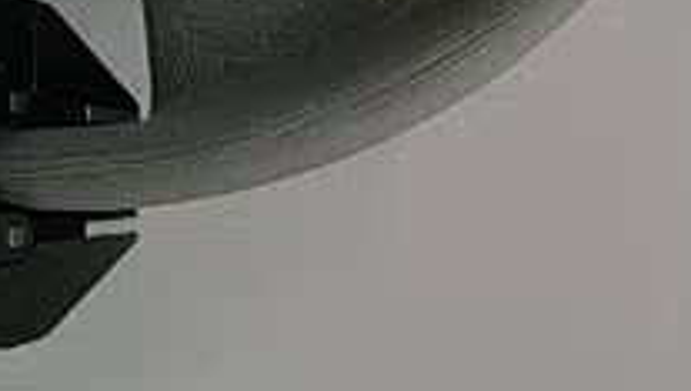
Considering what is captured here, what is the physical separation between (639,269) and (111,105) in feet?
0.682

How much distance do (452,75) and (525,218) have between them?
16.5 centimetres

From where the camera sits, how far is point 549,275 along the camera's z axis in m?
0.275

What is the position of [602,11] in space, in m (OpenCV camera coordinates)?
(0.096, -0.069, 0.259)

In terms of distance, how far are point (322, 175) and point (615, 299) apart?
0.407ft

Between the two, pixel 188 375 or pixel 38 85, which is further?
pixel 188 375

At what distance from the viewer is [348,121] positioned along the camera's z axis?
120 millimetres

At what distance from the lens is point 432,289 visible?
28.0cm

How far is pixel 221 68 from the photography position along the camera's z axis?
0.469 ft

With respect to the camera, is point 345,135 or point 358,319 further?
point 358,319

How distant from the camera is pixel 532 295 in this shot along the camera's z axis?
277 millimetres

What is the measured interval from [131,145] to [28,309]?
0.035 m

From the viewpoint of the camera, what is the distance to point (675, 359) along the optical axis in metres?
0.275

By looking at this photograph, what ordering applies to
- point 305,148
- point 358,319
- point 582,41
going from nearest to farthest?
1. point 305,148
2. point 582,41
3. point 358,319

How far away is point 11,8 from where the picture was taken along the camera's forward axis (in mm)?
125

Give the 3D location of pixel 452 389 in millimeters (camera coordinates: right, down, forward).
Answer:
(43, 77, 285)

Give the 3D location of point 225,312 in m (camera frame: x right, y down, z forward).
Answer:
(-0.045, 0.045, 0.288)

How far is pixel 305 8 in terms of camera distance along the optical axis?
0.467 ft

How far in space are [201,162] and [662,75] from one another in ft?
0.672

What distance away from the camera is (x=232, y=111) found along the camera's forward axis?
12.1cm

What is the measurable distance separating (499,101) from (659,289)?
0.097 m

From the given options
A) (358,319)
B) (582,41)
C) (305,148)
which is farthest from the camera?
(358,319)

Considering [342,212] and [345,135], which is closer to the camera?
[345,135]
